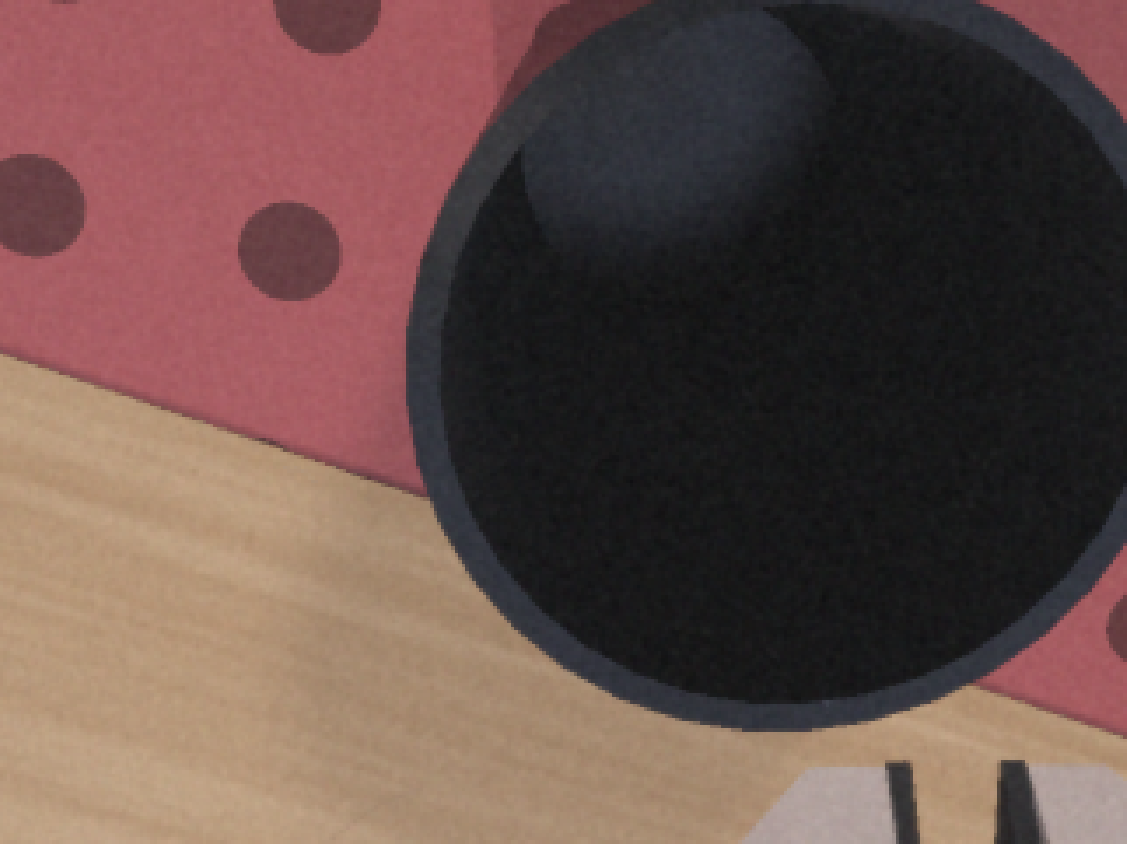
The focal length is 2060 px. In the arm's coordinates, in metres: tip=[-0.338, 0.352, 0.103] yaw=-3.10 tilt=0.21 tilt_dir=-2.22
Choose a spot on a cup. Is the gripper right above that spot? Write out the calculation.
Cup: at (796, 344)
Spot straight below the gripper: (643, 145)
Gap right in the picture ≈ 0.018 m
Gap up in the picture ≈ -0.023 m
Picture right, in the arm's axes = (cos(yaw), sin(yaw)) = (cos(-3.10), sin(-3.10)) = (-0.999, -0.042)
Picture up, in the arm's axes = (-sin(yaw), cos(yaw)) = (0.042, -0.999)
Move = gap right × picture right + gap up × picture up = 0.018 × (-0.999, -0.042) + (-0.023) × (0.042, -0.999) = (-0.019, 0.022) m
Target = tip + move = (-0.338, 0.352) + (-0.019, 0.022) = (-0.357, 0.374) m
Distance to move = √((-0.019)² + 0.022²) = 0.029 m
Lined up (within 0.02 m)? 0.029 ≥ 0.02, so no
